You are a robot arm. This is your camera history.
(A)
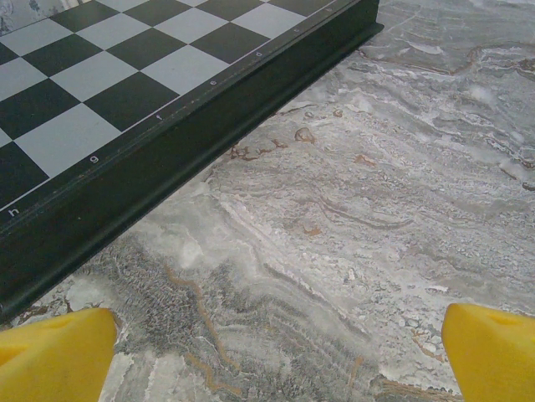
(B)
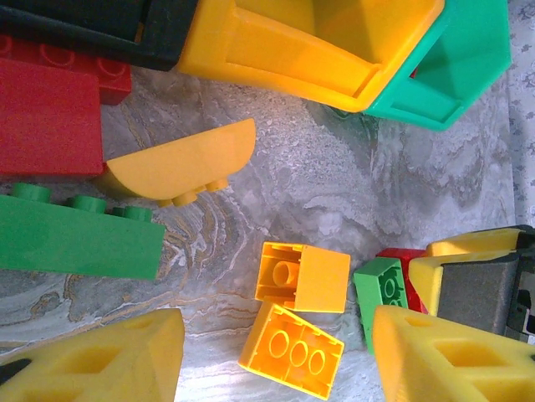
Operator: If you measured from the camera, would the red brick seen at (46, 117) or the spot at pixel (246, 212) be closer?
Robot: red brick seen at (46, 117)
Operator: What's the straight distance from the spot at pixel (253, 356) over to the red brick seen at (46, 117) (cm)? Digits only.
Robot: 12.3
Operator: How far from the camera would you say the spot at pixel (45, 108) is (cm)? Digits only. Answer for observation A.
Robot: 18.4
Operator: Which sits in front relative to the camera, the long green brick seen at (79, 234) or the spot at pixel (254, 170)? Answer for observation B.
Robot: long green brick seen at (79, 234)
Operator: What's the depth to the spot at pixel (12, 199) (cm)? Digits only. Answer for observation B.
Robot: 8.8
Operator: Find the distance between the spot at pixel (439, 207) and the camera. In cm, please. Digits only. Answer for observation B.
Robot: 33.3
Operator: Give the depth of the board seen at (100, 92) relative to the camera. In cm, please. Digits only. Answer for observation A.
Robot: 19.1
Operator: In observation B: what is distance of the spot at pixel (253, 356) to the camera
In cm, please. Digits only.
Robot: 14.8
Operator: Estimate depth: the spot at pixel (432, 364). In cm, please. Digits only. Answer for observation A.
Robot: 13.7
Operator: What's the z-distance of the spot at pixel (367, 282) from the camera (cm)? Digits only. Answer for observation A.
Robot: 16.0
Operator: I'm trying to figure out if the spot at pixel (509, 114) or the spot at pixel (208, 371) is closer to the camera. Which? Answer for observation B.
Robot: spot at pixel (208, 371)
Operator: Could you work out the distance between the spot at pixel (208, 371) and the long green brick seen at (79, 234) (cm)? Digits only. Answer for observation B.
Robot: 9.8
